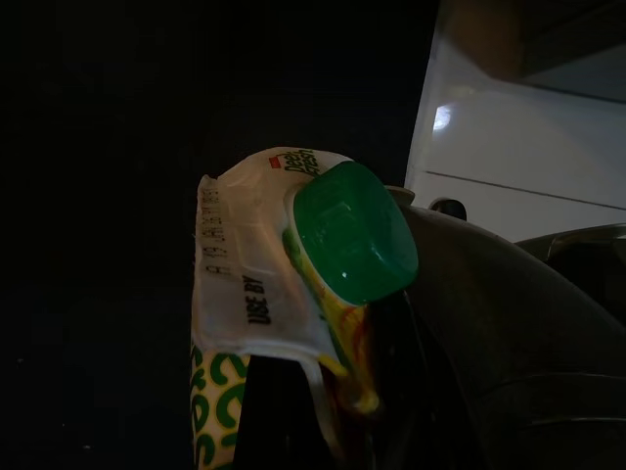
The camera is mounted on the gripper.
> Does the point at (111,341) appear closer to the camera than the carton at (265,295) in this picture? Answer yes or no.
no
> What depth does the camera see the point at (330,270) at?
0.069 metres
> quick q: the point at (211,428) farther from cam than the point at (432,176)? Answer yes or no.
no
